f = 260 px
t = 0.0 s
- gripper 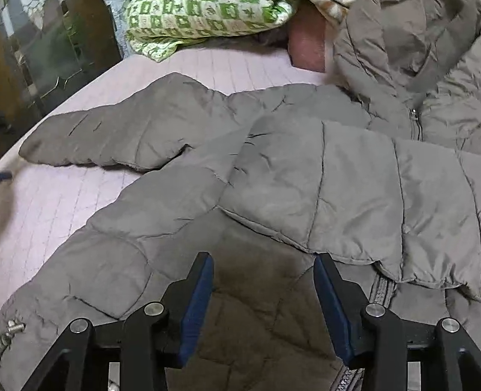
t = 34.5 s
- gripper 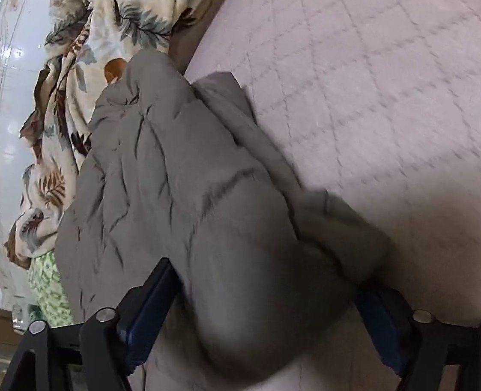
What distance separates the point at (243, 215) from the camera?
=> 0.097 m
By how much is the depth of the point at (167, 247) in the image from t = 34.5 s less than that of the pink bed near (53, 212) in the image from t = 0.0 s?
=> 0.162 m
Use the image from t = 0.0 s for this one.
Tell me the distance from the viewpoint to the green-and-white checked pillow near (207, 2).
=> 0.429 m
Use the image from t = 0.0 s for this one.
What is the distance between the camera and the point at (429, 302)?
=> 0.134 m
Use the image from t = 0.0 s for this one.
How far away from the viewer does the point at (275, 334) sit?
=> 0.144 m
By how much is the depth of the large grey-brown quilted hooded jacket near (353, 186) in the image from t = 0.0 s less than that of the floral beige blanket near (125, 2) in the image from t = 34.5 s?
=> 0.140 m
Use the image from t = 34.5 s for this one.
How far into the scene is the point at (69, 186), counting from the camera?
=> 0.504 m
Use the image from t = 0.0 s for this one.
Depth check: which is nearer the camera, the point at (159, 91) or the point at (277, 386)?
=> The point at (277, 386)
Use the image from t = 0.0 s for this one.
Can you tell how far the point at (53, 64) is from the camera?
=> 0.756 m
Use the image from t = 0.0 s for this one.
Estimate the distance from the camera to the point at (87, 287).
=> 0.175 m
